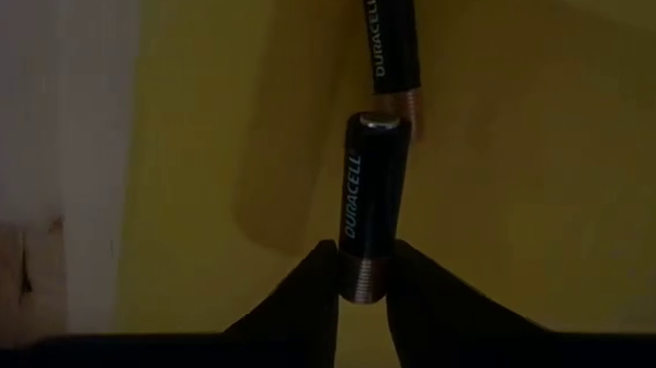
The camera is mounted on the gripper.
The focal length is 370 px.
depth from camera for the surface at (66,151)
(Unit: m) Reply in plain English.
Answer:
Somewhere near 0.129m.
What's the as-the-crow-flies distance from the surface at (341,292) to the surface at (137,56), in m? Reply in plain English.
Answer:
About 0.097m.
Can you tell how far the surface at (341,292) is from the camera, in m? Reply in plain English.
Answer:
I'd say 0.095m.
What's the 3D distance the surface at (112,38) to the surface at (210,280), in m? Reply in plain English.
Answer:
It's about 0.093m.
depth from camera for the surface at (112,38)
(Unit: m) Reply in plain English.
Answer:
Depth: 0.116m.
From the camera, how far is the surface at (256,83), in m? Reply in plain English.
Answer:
I'd estimate 0.121m.
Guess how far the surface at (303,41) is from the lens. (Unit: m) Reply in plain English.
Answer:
It's roughly 0.117m from the lens.
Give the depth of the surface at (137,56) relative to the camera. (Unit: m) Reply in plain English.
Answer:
Its depth is about 0.118m.
